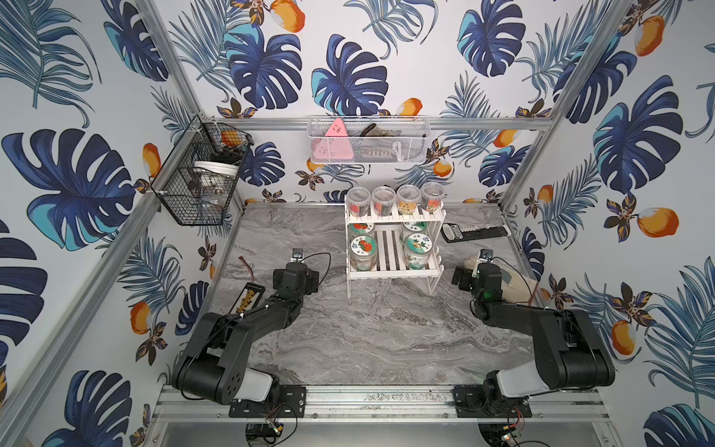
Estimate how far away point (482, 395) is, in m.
0.758
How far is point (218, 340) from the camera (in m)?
0.493
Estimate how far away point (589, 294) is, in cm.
81.1
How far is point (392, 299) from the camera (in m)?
0.961
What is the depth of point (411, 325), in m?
0.902
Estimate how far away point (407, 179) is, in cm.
117.3
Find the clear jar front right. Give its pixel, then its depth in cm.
(409, 196), 79.4 cm
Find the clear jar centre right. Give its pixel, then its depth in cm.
(433, 194), 79.8 cm
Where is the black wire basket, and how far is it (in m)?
(205, 181), 0.926 m
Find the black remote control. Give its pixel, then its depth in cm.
(450, 232), 114.5 cm
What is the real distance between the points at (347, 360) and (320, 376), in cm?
9.0
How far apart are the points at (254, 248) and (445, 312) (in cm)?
75.4
